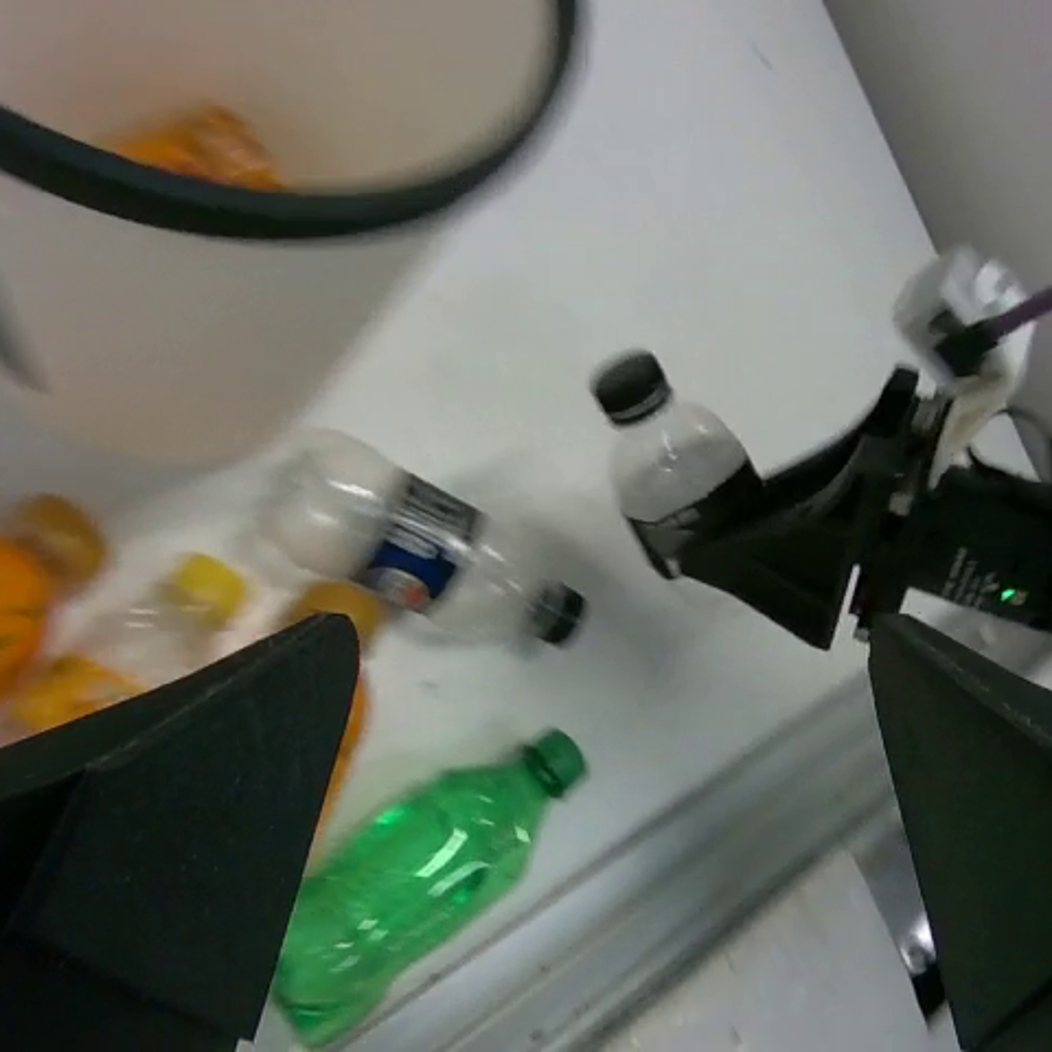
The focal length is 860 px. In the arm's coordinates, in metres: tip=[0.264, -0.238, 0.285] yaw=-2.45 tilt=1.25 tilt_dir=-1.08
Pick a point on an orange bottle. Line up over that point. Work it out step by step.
Orange bottle: pixel (3, 581)
Spot straight below the gripper: (312, 740)
Gap right in the picture ≈ -0.119 m
Gap up in the picture ≈ 0.047 m
Picture right, in the arm's axes = (cos(yaw), sin(yaw)) = (cos(-2.45), sin(-2.45)) = (-0.770, -0.638)
Picture up, in the arm's axes = (-sin(yaw), cos(yaw)) = (0.638, -0.770)
Move = gap right · picture right + gap up · picture up = -0.119 · (-0.770, -0.638) + 0.047 · (0.638, -0.770) = (0.122, 0.040) m
New position = tip + move = (0.264, -0.238) + (0.122, 0.040) = (0.386, -0.198) m
Length of the move = √(0.122² + 0.040²) = 0.128 m
Lined up to begin with (within 0.02 m)? 0.128 ≥ 0.02, so no
